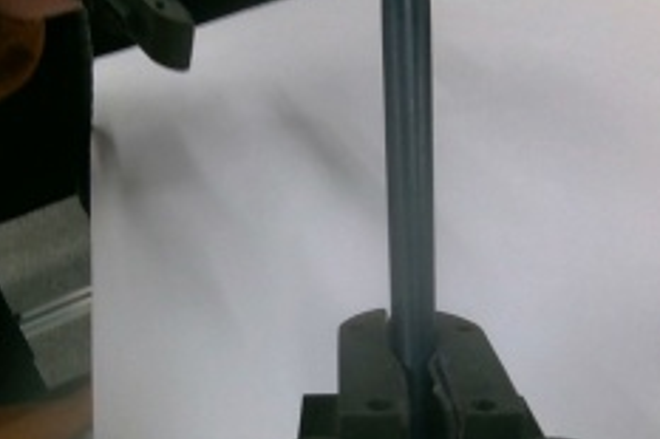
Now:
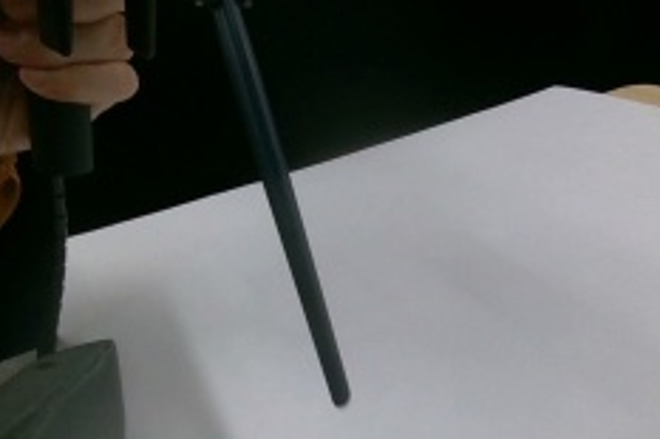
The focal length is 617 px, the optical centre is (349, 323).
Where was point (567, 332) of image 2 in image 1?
[624, 144]
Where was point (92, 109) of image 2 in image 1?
out of view
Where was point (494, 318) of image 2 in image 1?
[544, 131]
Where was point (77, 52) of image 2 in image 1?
out of view
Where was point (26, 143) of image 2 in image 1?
out of view
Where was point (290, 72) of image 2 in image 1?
out of view
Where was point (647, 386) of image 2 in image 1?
out of view
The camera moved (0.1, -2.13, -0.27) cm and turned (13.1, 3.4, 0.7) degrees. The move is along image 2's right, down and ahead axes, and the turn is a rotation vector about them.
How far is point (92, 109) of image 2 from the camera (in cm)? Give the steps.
In image 1: out of view, so can't triangulate
Depth ≈ 24.2 cm
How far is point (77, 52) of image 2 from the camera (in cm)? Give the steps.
In image 1: out of view, so can't triangulate
Depth ≈ 22.0 cm
